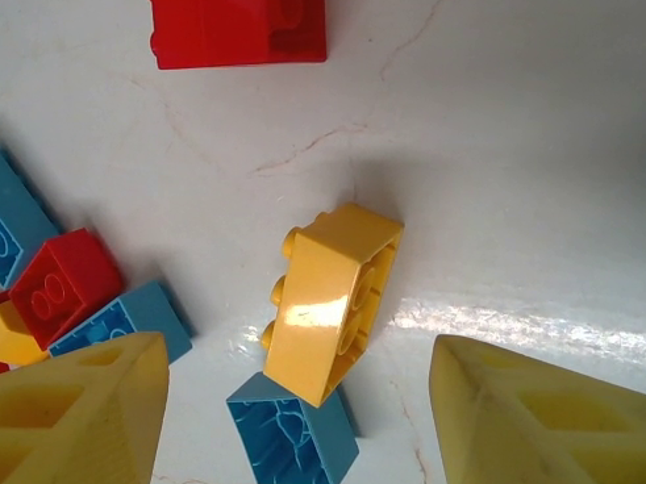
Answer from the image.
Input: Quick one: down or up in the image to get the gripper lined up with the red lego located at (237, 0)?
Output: Up.
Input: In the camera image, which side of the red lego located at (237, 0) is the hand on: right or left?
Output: Right.
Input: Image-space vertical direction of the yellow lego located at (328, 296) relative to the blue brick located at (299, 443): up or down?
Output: Up.
